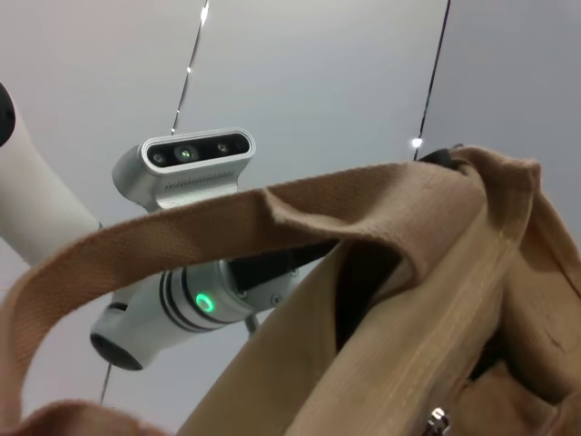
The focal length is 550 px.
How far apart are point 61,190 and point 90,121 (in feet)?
1.338

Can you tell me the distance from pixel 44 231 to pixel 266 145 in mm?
507

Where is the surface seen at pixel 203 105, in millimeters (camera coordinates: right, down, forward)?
(-136, -167, 809)

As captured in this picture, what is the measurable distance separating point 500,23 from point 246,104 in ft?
1.314

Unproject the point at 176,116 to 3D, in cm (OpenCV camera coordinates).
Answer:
(-17.3, -14.8, 79.5)

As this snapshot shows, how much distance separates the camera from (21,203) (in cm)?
35.8

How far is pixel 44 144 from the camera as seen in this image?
0.735 metres

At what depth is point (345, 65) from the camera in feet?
2.917

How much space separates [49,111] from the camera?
737mm

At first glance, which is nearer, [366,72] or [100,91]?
[100,91]

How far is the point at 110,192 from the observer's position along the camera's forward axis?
0.765m

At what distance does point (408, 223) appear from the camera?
0.175 meters

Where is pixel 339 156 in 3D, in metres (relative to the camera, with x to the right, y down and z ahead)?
(0.070, -0.101, 0.888)

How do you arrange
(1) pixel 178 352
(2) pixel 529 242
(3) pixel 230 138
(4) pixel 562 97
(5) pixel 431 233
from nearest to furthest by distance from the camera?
(5) pixel 431 233, (2) pixel 529 242, (3) pixel 230 138, (4) pixel 562 97, (1) pixel 178 352

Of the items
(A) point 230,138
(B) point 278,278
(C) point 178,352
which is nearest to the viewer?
(B) point 278,278

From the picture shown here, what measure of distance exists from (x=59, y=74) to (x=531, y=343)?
0.714m

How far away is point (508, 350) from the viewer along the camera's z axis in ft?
0.673

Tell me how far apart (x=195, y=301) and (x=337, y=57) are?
64.5 centimetres

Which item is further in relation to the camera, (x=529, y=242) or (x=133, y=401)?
(x=133, y=401)

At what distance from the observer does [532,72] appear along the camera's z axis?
75.2 centimetres

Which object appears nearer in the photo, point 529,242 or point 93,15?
point 529,242

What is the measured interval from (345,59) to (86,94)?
15.67 inches

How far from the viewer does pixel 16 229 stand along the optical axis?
363 millimetres
